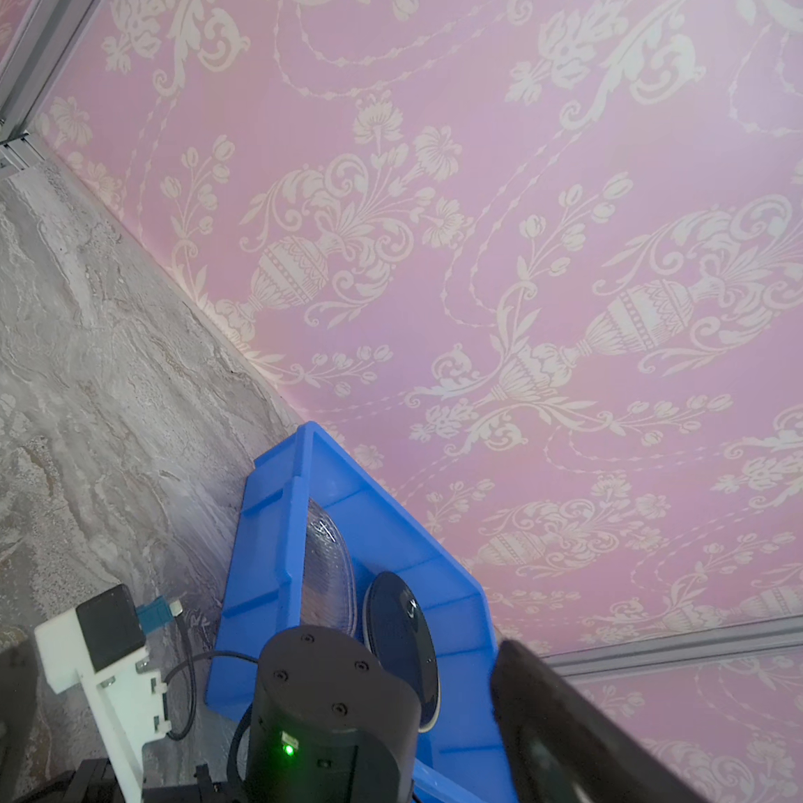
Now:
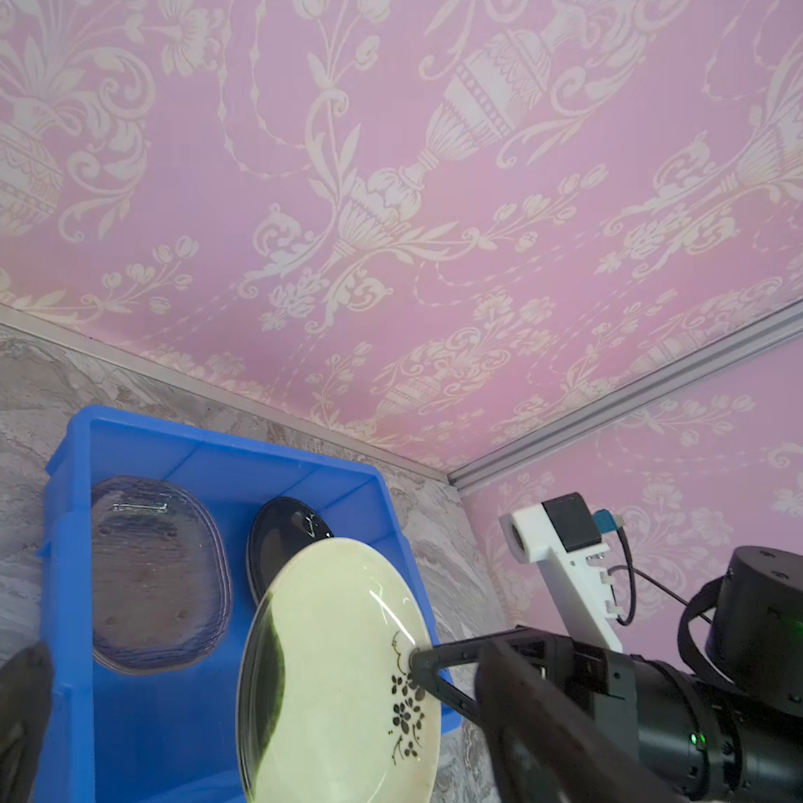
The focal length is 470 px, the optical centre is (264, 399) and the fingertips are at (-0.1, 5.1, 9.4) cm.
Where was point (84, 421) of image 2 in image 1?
[310, 430]
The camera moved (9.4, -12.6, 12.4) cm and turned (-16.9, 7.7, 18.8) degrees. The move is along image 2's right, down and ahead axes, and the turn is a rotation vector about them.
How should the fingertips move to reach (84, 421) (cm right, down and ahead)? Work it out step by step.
Same point in image 1: (310, 430)
Lens distortion: small
With the camera's turn undone = (310, 430) rotated by (16.9, -7.7, -18.8) degrees = (232, 285)
Shift in x = 232 - 84 = 148 px
Pixels from centre = 232 - 264 = -32 px
Depth = (focal length * move right - pixels from centre * move ahead) / shift = (470 * 9.4 - (-32) * 12.4) / 148 = (4418 - (-396.8)) / 148 = 4814.8 / 148 = 32.5 cm
Right of the camera ≈ -12.4 cm
Down from the camera ≈ 1.4 cm
Offset = (right, down, depth) - fingertips = (-12.4, 1.4, 32.5) - (-0.1, 5.1, 9.4) = (-12.3, -3.7, 23.1) cm
Between the fingers? no
